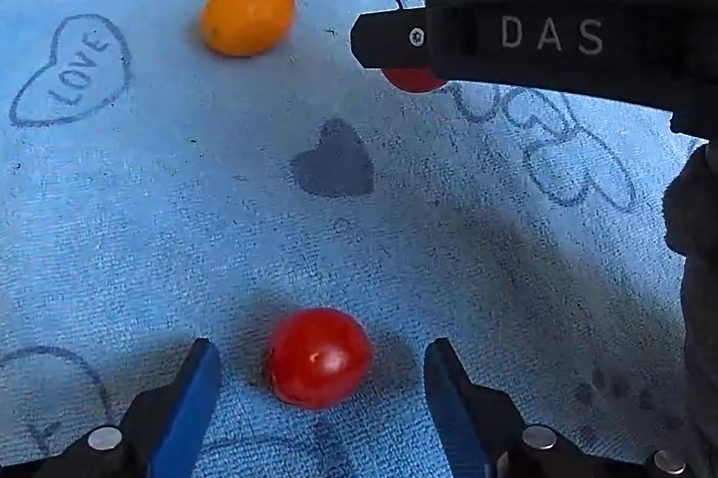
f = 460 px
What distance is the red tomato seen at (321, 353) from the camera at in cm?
10.8
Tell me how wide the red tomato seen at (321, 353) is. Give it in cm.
2.5
